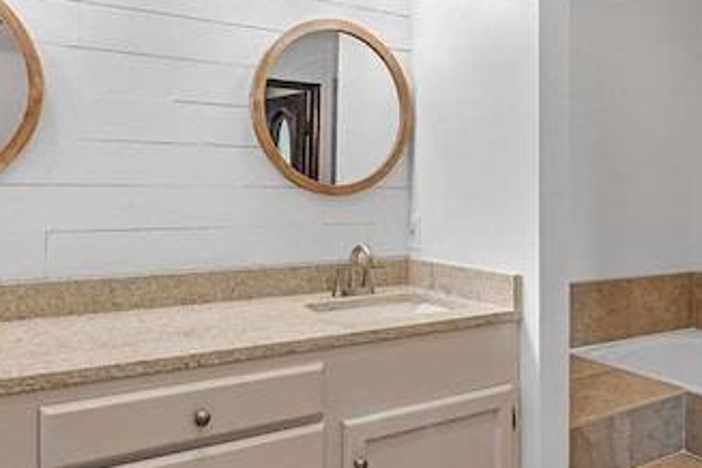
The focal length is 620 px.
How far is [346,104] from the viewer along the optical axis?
214cm

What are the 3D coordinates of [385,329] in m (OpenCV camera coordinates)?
(0.09, 0.24, 1.57)

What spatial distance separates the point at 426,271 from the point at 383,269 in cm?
16

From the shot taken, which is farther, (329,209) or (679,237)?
(679,237)

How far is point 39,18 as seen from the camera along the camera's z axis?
1699 millimetres

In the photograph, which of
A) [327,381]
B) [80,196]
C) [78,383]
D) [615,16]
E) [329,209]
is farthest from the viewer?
[615,16]

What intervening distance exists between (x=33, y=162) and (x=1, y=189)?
106 mm

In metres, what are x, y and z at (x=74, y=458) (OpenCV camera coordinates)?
(-0.53, 0.43, 1.26)

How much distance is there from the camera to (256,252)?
2.05 m

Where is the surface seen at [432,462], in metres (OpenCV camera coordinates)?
(0.22, 0.60, 1.66)

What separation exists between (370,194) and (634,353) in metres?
1.56

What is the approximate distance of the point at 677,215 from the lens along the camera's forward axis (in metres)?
3.08

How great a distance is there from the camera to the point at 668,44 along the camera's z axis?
9.83 feet

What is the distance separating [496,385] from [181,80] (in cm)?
129

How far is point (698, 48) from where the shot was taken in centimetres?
308

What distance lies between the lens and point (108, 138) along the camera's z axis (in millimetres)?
1804

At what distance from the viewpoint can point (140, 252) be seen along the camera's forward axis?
6.11 ft

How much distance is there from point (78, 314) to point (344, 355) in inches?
30.6

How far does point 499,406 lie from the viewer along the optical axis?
1.75 metres

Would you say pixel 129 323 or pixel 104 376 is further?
pixel 129 323

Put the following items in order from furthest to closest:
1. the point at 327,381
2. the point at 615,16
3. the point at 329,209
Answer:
the point at 615,16
the point at 329,209
the point at 327,381

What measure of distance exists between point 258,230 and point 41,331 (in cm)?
69

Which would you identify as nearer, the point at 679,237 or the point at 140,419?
the point at 140,419
